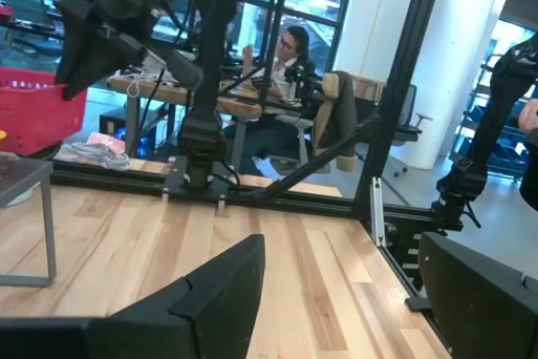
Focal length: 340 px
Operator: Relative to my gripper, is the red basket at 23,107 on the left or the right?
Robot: left
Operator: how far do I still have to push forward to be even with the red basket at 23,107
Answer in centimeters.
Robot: 20.0
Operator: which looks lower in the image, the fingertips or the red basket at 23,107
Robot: the fingertips
